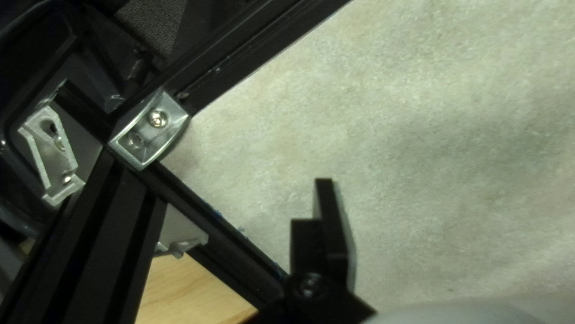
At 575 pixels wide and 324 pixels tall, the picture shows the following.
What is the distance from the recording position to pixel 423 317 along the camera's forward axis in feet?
0.257

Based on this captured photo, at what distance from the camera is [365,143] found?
244 millimetres

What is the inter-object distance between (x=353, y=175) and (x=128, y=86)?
18.8 centimetres

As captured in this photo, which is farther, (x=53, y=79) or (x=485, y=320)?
(x=53, y=79)

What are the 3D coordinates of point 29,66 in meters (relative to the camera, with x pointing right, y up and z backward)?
(-0.139, 0.051, -0.267)

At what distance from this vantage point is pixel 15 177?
22.6 cm

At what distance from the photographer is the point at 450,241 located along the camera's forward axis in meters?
0.284

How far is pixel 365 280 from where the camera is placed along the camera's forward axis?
30.1 centimetres

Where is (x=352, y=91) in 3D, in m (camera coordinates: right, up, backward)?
(0.029, 0.031, -0.227)

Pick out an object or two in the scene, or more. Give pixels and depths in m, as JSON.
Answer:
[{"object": "black rail", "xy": [260, 37], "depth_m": 0.212}]

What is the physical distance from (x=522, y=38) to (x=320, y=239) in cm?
14.8

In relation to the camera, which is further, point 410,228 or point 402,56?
point 410,228

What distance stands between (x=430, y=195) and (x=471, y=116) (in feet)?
0.159

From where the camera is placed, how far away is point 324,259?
4.46 inches

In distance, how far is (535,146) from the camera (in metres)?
0.249

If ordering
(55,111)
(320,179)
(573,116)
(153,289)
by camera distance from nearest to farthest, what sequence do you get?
(320,179)
(55,111)
(573,116)
(153,289)

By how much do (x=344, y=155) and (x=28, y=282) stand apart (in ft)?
0.491

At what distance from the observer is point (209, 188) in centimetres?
25.6
